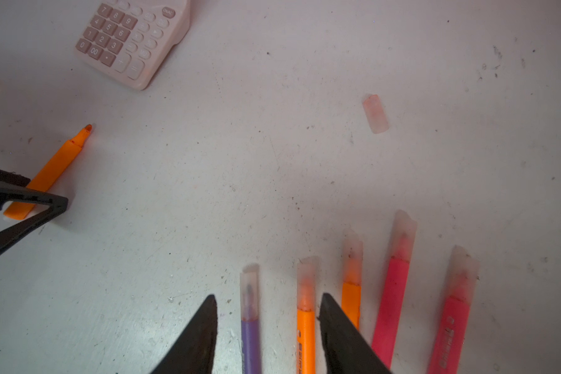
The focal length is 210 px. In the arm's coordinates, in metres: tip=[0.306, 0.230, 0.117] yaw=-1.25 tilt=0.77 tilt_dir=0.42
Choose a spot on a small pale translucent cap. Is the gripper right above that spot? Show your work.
Small pale translucent cap: pixel (248, 278)
Spot straight below the gripper: (272, 279)
Offset right in the picture ≈ -0.022 m
Offset up in the picture ≈ 0.002 m
Picture right, in the arm's axes = (cos(yaw), sin(yaw)) = (cos(-1.25), sin(-1.25)) = (0.315, -0.949)
Picture up, in the arm's axes = (-sin(yaw), cos(yaw)) = (0.949, 0.315)
Move = offset right · picture right + offset up · picture up = -0.022 · (0.315, -0.949) + 0.002 · (0.949, 0.315) = (-0.005, 0.022) m
New position = tip + move = (0.306, 0.230) + (-0.005, 0.022) = (0.301, 0.252) m
Distance to move = √((-0.005)² + 0.022²) = 0.023 m
Lined up (within 0.02 m)? 0.023 ≥ 0.02, so no
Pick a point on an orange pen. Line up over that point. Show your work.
Orange pen: pixel (18, 211)
Spot straight below the gripper: (272, 279)
Offset right in the picture ≈ -0.250 m
Offset up in the picture ≈ 0.060 m
Picture right, in the arm's axes = (cos(yaw), sin(yaw)) = (cos(-1.25), sin(-1.25)) = (0.315, -0.949)
Picture up, in the arm's axes = (-sin(yaw), cos(yaw)) = (0.949, 0.315)
Move = offset right · picture right + offset up · picture up = -0.250 · (0.315, -0.949) + 0.060 · (0.949, 0.315) = (-0.022, 0.256) m
New position = tip + move = (0.306, 0.230) + (-0.022, 0.256) = (0.284, 0.486) m
Distance to move = √((-0.022)² + 0.256²) = 0.257 m
Lined up before moving (within 0.02 m)? 0.257 ≥ 0.02, so no
